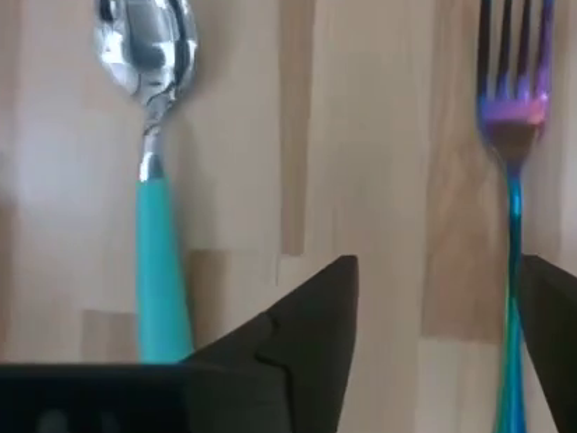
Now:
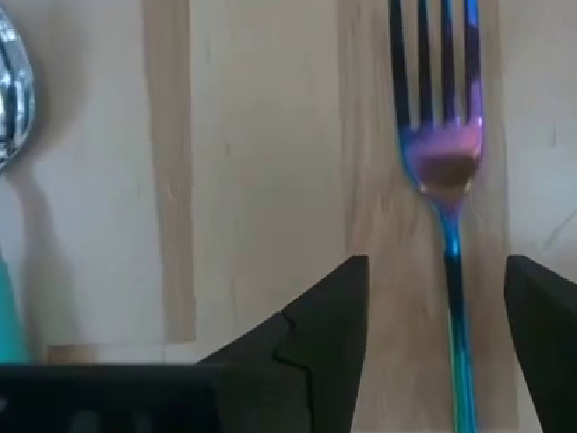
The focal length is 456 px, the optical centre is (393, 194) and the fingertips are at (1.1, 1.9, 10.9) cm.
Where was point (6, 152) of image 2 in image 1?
[173, 96]
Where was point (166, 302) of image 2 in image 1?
[284, 223]
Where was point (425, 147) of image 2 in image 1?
[498, 114]
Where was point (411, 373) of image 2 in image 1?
[470, 299]
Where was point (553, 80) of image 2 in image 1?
out of view
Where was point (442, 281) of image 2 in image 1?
[504, 227]
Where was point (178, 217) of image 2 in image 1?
[297, 156]
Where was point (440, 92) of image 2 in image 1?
[515, 71]
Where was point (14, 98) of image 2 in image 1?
[182, 54]
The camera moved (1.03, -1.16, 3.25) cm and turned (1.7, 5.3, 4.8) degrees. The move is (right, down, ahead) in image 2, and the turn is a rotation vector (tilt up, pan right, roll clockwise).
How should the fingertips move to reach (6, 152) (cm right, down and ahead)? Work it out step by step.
Same point in image 1: (173, 96)
Lens distortion: small
With the camera's turn undone = (173, 96) rotated by (-1.7, -5.3, -4.8) degrees = (112, 127)
Parallax in x = 112 - 6 = 106 px
Pixels from centre = 112 - 393 = -281 px
Depth = (focal length · move right - pixels from centre · move ahead) / parallax = (456 · 1.03 - (-281) · 3.25) / 106 = (469.68 - (-913.25)) / 106 = 1382.93 / 106 = 13.0 cm
Right of the camera ≈ -11.2 cm
Down from the camera ≈ -1.2 cm
Offset = (right, down, depth) - fingertips = (-11.2, -1.2, 13.0) - (1.1, 1.9, 10.9) = (-12.3, -3.1, 2.1) cm
Between the fingers? no
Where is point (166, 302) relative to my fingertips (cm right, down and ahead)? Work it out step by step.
Same point in image 1: (284, 223)
Lens distortion: small
With the camera's turn undone = (284, 223) rotated by (-1.7, -5.3, -4.8) degrees = (241, 249)
Parallax in x = 241 - 166 = 75 px
Pixels from centre = 241 - 393 = -152 px
Depth = (focal length · move right - pixels from centre · move ahead) / parallax = (456 · 1.03 - (-152) · 3.25) / 75 = (469.68 - (-494)) / 75 = 963.68 / 75 = 12.8 cm
Right of the camera = (x - centre x) · depth / focal length = (166 - 393) · 12.8 / 456 = -6.4 cm
Down from the camera = (y - centre y) · depth / focal length = (302 - 194) · 12.8 / 456 = 3.0 cm
Offset = (right, down, depth) - fingertips = (-6.4, 3.0, 12.8) - (1.1, 1.9, 10.9) = (-7.5, 1.1, 1.9) cm
Between the fingers? no
